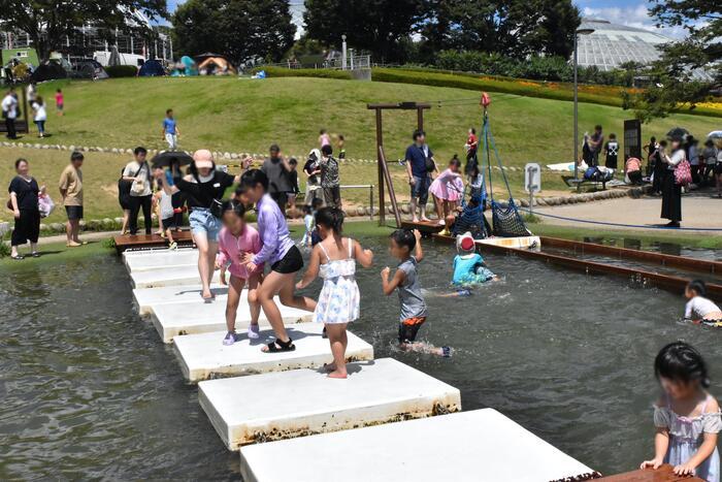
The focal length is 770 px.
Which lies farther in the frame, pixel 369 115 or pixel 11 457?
pixel 369 115

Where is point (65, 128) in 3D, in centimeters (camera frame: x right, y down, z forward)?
(-1420, -540, 3697)

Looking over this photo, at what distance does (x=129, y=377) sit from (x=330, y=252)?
2621 mm

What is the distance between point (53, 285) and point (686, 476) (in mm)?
11094

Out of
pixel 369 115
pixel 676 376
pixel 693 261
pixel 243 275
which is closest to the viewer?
pixel 676 376

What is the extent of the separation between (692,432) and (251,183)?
4.44 m

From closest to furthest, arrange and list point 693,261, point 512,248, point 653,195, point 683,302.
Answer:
point 683,302 < point 693,261 < point 512,248 < point 653,195

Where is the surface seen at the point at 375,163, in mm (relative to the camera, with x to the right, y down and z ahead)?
(578, -2989, 29719)

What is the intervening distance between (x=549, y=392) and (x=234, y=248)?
331cm

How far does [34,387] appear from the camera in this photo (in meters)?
7.38

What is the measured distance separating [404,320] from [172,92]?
3750cm

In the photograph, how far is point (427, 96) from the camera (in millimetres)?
41938

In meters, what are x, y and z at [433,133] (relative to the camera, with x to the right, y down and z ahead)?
(3.43, -5.06, 36.31)

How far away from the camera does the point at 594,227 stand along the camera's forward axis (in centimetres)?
1808

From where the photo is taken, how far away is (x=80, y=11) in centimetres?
5581

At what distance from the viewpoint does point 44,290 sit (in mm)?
12352

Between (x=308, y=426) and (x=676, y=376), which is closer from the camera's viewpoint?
(x=676, y=376)

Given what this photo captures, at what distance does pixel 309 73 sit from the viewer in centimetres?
5378

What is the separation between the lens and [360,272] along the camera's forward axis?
13.1 meters

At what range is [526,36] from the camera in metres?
77.8

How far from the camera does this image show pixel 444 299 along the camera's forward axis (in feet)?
35.1

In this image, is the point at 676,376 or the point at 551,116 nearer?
the point at 676,376

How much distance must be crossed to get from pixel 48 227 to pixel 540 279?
41.0ft
